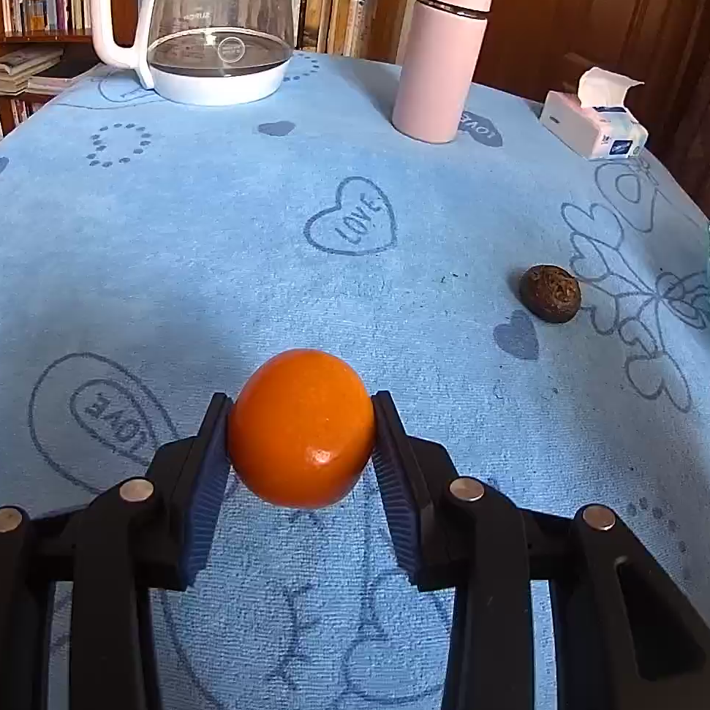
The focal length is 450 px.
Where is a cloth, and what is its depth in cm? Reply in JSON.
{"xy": [137, 247], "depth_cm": 24.3}
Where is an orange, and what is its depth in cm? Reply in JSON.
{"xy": [303, 415], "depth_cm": 9.9}
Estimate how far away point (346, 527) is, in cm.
15.3
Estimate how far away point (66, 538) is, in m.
0.065
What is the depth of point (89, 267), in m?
0.227
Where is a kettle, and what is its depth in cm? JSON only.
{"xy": [214, 33], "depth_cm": 34.7}
